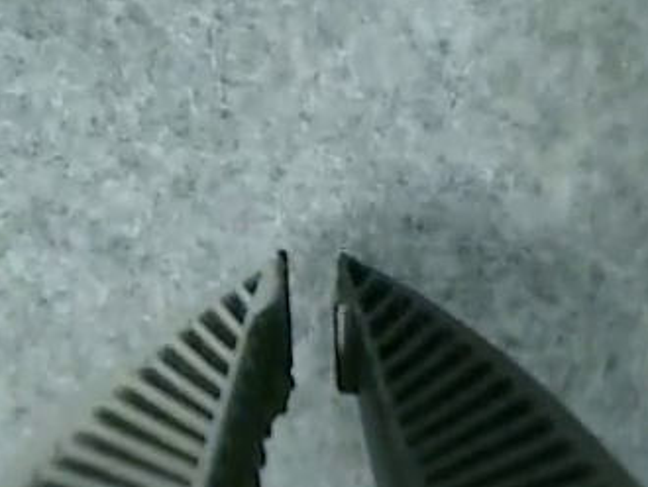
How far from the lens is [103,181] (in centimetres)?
14.9

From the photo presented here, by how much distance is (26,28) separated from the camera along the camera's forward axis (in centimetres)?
14.9

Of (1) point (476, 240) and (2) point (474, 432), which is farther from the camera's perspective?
(1) point (476, 240)

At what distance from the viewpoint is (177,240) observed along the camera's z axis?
148 millimetres

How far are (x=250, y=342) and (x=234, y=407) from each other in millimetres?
11

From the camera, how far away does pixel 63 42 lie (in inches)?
5.87

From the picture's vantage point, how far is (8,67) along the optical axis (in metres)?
0.15

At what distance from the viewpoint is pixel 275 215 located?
5.78 inches

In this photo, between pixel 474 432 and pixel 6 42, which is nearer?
pixel 474 432

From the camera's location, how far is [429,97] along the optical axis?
14.6cm

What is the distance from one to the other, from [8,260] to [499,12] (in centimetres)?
9.1

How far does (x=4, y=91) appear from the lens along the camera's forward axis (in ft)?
0.49

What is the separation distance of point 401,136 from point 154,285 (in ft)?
0.16

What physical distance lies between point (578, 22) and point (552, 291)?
0.150 ft

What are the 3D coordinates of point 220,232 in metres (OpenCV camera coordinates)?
(-0.017, -0.002, 0.148)

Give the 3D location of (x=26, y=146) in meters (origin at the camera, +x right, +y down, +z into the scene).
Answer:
(-0.049, -0.016, 0.150)

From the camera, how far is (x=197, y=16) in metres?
0.15

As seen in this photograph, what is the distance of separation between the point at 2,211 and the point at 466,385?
8.7 cm

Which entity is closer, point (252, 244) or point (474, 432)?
point (474, 432)

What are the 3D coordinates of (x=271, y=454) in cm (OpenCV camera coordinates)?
(-0.8, 3.4, 14.7)

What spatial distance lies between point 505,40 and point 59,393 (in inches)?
3.69
